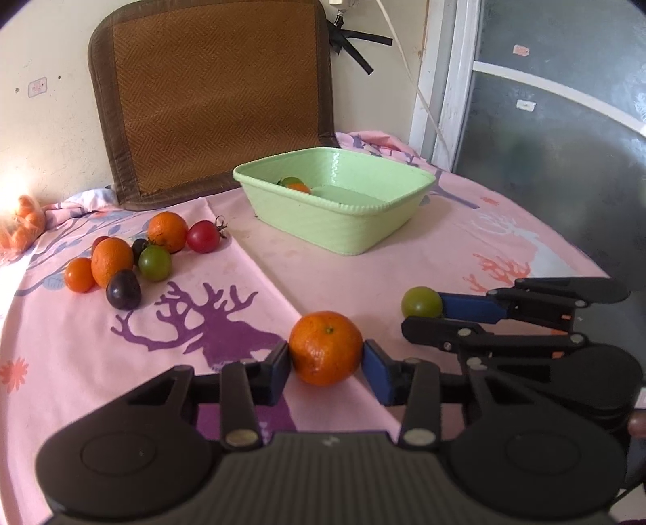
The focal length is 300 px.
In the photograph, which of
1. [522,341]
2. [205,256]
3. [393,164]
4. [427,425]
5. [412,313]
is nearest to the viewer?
[427,425]

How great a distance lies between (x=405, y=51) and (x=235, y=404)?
28.02 inches

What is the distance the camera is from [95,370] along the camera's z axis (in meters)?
0.14

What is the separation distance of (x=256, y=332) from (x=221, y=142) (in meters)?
0.36

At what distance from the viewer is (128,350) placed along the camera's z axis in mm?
156

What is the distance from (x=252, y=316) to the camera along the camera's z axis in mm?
192

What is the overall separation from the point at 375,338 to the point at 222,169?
36.0 centimetres

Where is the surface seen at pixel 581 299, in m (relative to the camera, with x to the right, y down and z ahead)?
(0.155, 0.013, 0.137)

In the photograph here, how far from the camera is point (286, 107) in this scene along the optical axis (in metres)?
0.43

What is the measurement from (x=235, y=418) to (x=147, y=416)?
0.02 m

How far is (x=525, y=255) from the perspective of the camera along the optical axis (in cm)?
29.7

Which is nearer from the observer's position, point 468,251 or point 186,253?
point 186,253

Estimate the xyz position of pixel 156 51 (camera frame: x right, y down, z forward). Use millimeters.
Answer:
(-240, -311, 273)

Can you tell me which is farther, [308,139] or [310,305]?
[308,139]

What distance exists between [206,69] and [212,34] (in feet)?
0.19

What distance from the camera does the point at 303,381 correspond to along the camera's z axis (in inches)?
5.53

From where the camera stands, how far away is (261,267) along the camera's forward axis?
23.5 centimetres

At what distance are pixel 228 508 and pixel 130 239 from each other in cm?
30.2

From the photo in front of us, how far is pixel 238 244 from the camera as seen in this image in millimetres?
248

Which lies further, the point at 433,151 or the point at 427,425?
the point at 433,151

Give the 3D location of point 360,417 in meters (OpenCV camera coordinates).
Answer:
(0.015, 0.071, 0.141)

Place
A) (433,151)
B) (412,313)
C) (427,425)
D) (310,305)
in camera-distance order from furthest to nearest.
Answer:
(433,151) → (310,305) → (412,313) → (427,425)

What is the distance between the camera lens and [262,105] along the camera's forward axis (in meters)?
0.41
